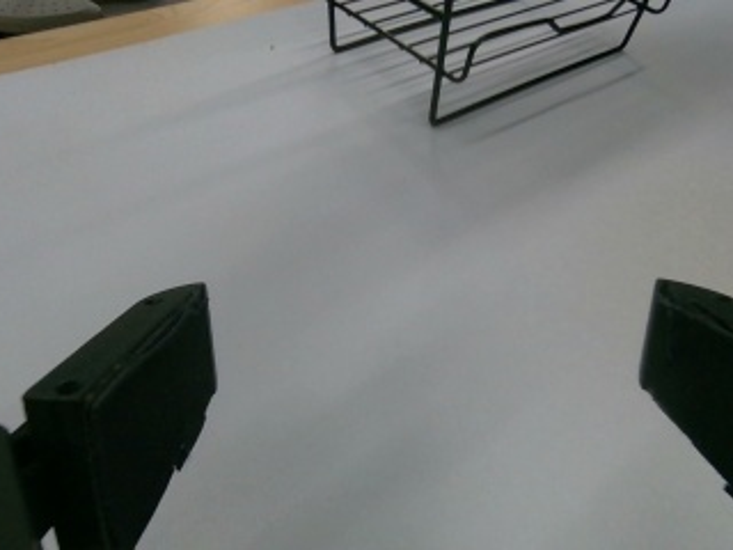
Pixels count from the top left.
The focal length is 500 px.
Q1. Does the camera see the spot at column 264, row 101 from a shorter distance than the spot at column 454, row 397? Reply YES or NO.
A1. NO

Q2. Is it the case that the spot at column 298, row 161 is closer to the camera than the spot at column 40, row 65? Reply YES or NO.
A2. YES

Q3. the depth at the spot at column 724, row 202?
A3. Its depth is about 26.4 cm.

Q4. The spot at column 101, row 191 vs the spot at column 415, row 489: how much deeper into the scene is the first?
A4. About 8.5 cm.

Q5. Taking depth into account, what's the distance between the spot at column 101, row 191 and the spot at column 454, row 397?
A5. 19.6 cm or so.

